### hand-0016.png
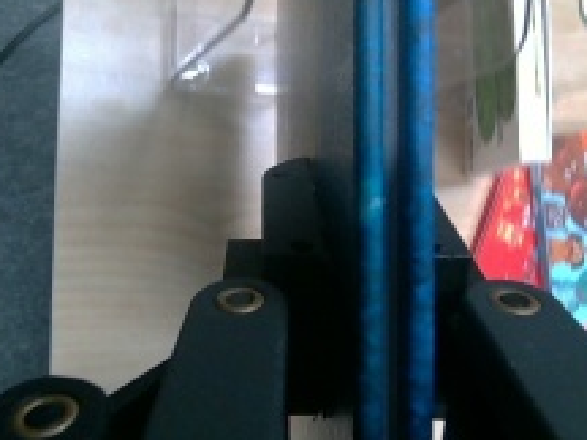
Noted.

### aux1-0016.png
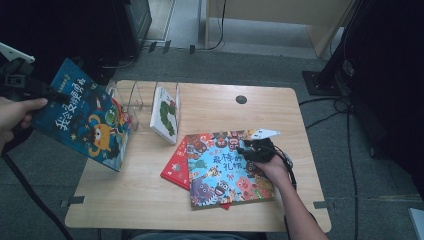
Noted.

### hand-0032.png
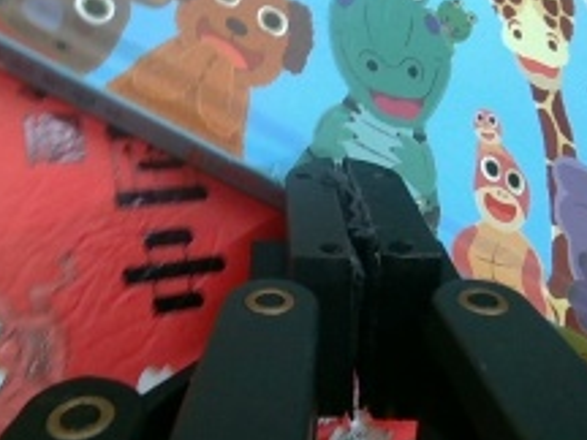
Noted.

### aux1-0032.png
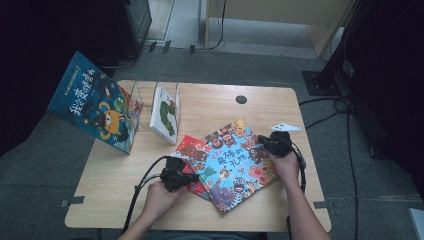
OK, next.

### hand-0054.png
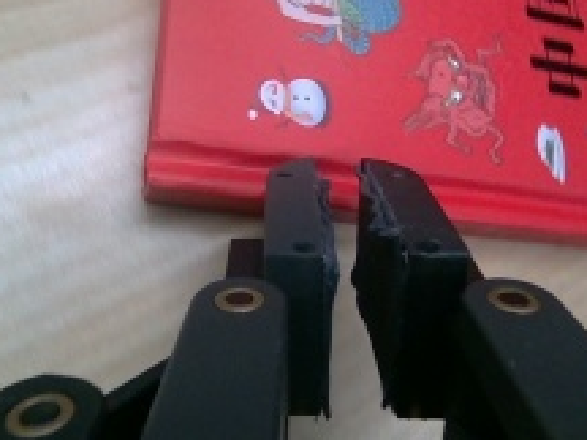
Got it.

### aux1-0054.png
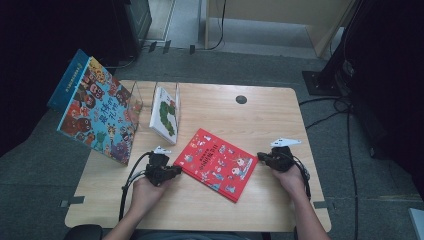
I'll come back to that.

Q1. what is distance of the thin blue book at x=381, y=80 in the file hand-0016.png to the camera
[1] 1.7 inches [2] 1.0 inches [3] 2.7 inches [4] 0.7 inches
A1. 3

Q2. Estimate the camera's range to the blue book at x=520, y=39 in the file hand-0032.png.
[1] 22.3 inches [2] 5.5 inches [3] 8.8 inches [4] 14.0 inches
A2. 2

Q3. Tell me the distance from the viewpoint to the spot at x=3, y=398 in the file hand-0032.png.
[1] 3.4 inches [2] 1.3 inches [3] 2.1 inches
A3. 1

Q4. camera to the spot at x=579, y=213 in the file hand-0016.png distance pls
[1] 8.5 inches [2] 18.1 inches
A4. 2

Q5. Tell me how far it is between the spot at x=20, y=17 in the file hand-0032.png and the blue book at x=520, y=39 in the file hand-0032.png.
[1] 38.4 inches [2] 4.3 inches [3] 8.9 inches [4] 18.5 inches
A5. 2

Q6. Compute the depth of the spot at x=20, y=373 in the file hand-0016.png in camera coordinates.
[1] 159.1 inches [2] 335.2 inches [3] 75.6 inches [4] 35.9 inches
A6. 4

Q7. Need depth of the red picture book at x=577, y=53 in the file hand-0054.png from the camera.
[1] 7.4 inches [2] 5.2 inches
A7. 2

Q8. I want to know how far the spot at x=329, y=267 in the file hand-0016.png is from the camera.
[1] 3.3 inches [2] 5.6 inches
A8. 1

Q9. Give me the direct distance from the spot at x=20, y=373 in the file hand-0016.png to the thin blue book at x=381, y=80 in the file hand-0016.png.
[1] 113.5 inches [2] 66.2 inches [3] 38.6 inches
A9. 3

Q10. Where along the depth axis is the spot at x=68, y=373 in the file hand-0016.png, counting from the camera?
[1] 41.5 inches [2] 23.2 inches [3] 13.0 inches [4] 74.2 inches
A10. 3

